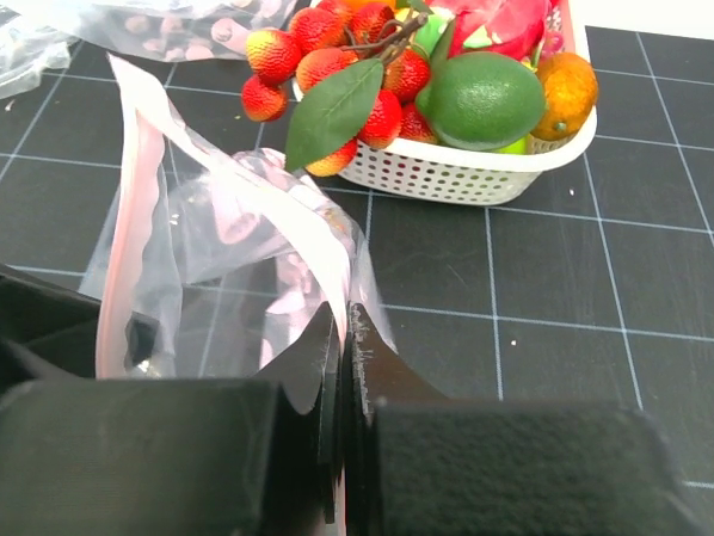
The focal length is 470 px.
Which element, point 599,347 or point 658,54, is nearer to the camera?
point 599,347

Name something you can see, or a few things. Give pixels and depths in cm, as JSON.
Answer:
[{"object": "smooth green leaf", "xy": [331, 114], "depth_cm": 29.2}, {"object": "pink dragon fruit", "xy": [498, 12], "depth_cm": 32.8}, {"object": "basket", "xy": [444, 179], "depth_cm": 36.7}, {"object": "glossy green round fruit", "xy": [486, 96], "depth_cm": 29.6}]

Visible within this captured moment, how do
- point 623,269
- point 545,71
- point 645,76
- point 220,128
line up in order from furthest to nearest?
point 645,76
point 220,128
point 623,269
point 545,71

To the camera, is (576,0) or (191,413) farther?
(576,0)

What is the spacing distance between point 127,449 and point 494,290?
0.367m

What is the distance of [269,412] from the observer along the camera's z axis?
0.112 ft

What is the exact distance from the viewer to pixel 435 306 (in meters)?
0.365

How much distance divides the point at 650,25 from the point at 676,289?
0.388 metres

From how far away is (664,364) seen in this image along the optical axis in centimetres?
35.7

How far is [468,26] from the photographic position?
33.0 cm

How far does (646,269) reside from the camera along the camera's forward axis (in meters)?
0.399

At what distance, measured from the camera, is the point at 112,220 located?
37.5cm

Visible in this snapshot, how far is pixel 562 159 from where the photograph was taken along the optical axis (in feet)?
1.097

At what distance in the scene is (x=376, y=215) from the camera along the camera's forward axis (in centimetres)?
40.2

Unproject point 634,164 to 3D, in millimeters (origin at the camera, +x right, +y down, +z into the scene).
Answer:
(274, -103, 460)

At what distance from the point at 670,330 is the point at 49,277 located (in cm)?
48.4

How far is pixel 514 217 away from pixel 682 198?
6.85 inches

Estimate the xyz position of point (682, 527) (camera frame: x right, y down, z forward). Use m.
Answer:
(0.020, 0.016, 0.029)
